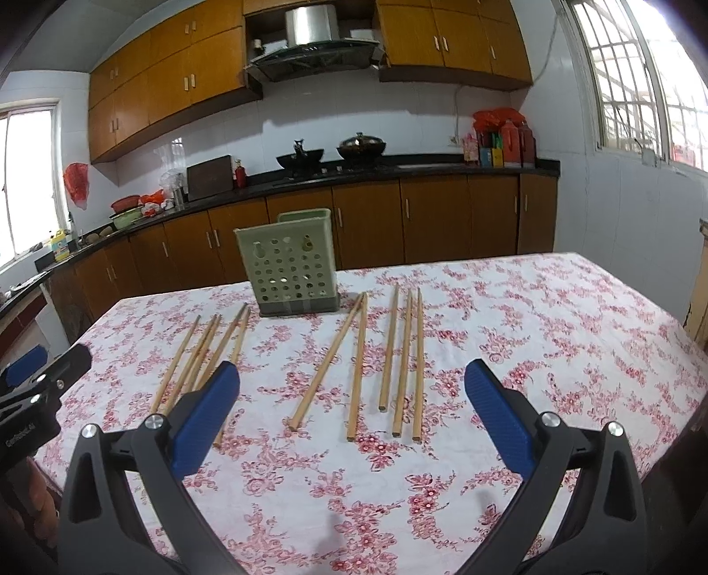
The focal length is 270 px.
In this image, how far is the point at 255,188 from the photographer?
1564 millimetres

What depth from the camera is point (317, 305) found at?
398mm

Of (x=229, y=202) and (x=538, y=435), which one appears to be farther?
(x=229, y=202)

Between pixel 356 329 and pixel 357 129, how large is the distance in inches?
71.90

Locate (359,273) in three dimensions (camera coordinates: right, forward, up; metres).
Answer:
(0.012, 0.515, 0.030)

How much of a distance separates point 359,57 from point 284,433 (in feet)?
6.473

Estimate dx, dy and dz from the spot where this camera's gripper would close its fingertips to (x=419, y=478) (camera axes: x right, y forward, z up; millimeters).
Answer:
(49, 35, -106)

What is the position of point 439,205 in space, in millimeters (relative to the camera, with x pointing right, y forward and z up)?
(492, 1450, 473)

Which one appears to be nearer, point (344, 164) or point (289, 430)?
point (289, 430)

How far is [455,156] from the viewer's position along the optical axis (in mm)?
1807

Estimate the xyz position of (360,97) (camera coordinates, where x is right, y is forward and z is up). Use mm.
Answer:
(54, 1620, 1387)

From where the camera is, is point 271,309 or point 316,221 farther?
point 271,309

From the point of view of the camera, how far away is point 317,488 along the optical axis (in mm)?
163

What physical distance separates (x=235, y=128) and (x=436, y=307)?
2.057 m

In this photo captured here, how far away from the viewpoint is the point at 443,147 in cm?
178.2

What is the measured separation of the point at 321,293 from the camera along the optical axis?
0.391 m

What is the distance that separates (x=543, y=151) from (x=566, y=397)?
2.010 metres

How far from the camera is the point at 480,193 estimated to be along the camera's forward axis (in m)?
1.415

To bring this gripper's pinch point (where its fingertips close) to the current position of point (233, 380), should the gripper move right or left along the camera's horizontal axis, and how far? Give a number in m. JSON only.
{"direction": "left", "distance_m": 0.051}

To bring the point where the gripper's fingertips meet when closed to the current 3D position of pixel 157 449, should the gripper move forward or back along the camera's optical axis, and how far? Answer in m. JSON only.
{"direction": "back", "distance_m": 0.079}

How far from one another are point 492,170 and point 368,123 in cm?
94.1

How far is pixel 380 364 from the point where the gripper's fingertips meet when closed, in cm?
16.7

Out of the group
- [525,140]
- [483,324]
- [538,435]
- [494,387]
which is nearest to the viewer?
[538,435]

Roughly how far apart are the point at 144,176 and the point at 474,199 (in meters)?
2.627

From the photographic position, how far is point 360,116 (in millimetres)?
1685

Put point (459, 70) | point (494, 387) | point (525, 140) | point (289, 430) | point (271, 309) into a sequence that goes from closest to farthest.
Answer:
point (494, 387) → point (289, 430) → point (271, 309) → point (459, 70) → point (525, 140)

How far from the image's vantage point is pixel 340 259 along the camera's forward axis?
157.6 centimetres
